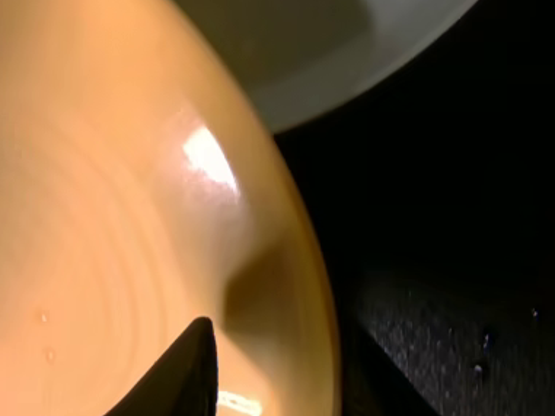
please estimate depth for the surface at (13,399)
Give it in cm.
Roughly 13.8 cm
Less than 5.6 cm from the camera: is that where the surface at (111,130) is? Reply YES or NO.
NO
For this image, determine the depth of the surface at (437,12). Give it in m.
Roughly 0.103 m
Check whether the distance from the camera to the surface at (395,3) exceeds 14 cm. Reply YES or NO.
NO
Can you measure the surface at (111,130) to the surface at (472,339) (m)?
Roughly 0.098 m
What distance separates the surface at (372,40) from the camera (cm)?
Roughly 10.5 cm
